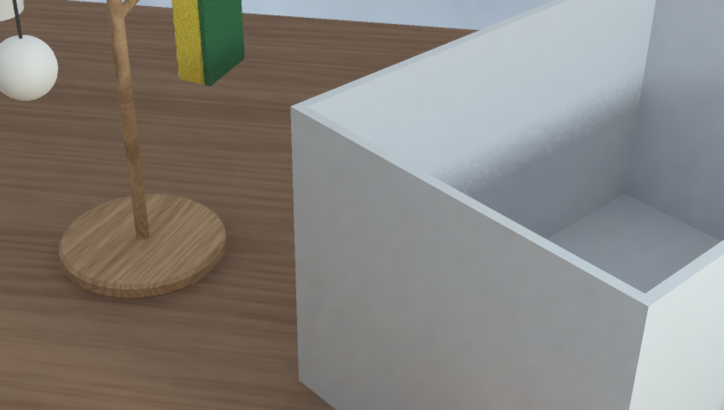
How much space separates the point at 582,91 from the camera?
34.56 inches

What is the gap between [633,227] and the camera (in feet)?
3.122

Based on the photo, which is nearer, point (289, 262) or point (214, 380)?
point (214, 380)

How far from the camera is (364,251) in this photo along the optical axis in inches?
26.32

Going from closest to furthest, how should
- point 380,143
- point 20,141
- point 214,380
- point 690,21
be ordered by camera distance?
1. point 380,143
2. point 214,380
3. point 690,21
4. point 20,141

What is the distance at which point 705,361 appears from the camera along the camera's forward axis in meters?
0.591

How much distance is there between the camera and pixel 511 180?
0.861 metres

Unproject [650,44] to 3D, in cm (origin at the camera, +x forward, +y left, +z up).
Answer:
(91.6, -23.8, 13.2)

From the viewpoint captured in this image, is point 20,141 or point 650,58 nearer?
point 650,58

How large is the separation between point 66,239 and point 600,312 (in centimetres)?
51.8

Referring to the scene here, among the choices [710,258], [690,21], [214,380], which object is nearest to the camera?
[710,258]

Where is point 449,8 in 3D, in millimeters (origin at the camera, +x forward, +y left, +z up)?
(3381, -266, 599)

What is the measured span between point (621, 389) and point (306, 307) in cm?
26.0

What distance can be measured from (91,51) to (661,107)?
0.640 meters

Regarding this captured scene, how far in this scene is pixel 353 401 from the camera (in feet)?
2.445

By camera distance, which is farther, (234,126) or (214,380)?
(234,126)

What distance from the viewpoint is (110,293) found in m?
0.864

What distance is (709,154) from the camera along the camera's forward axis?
2.993 feet

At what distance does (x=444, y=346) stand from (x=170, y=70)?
0.656m

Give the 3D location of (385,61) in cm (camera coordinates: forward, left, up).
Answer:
(122.5, -2.6, 15.8)

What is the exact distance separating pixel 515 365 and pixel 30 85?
358mm

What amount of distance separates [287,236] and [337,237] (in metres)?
0.261

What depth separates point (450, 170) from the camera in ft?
2.623
